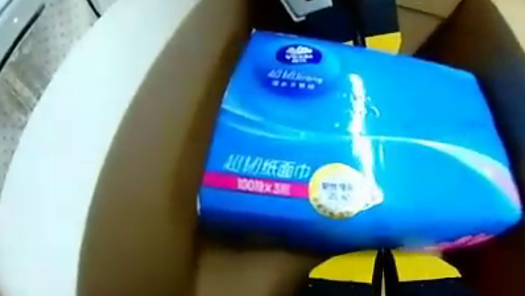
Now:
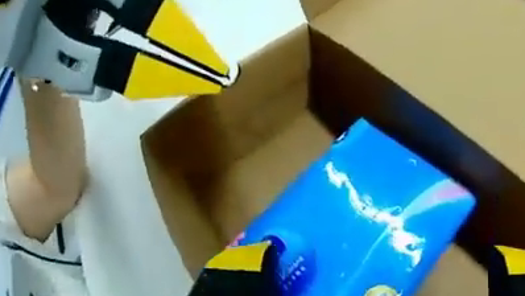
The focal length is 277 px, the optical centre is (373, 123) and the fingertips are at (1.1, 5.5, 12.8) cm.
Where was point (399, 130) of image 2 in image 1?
[494, 97]
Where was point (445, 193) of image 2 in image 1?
[499, 178]
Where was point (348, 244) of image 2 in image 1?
[378, 112]
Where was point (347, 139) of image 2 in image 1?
[446, 68]
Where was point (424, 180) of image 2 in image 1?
[487, 146]
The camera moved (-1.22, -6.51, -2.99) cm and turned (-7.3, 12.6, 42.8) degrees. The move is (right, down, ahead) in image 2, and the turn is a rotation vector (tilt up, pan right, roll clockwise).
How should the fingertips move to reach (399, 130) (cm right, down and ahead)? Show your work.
Match in image 1: (494, 97)
Lens distortion: small
Corrected for the turn = (494, 97) rotated by (7.3, -12.6, -42.8) degrees = (375, 13)
Disparity in y = 13 - 130 = -117 px
Pixels from centre = 13 - 123 = -110 px
Depth = (focal length · move down - pixels from centre · move ahead) / disparity = (277 · (-6.51) - (-110) · (-2.99)) / (-117) = (-1803.27 - 328.9) / (-117) = -2132.17 / (-117) = 18.2 cm
Right of the camera = (x - centre x) · depth / focal length = (399 - 373) · 18.2 / 277 = 1.7 cm
Down from the camera = (y - centre y) · depth / focal length = (130 - 123) · 18.2 / 277 = 0.5 cm
From the fingertips = (right, down, depth) - fingertips = (1.7, 0.5, 18.2) - (1.1, 5.5, 12.8) = (0.6, -5.0, 5.4) cm
Would the fingertips close on that exact spot? no
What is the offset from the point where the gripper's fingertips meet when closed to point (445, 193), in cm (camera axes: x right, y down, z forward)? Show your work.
Match in image 1: (499, 178)
Lens distortion: large, but it mostly cancels out here
Corrected for the turn = (499, 178) rotated by (7.3, -12.6, -42.8) degrees = (427, 71)
Disparity in y = 71 - 193 = -122 px
Pixels from centre = 71 - 123 = -52 px
Depth = (focal length · move down - pixels from centre · move ahead) / disparity = (277 · (-6.51) - (-52) · (-2.99)) / (-122) = (-1803.27 - 155.48) / (-122) = -1958.75 / (-122) = 16.1 cm
Right of the camera ≈ 4.3 cm
Down from the camera ≈ 4.3 cm
From the fingertips = (right, down, depth) - fingertips = (4.3, 4.3, 16.1) - (1.1, 5.5, 12.8) = (3.2, -1.2, 3.3) cm
Would the fingertips close on that exact spot? no
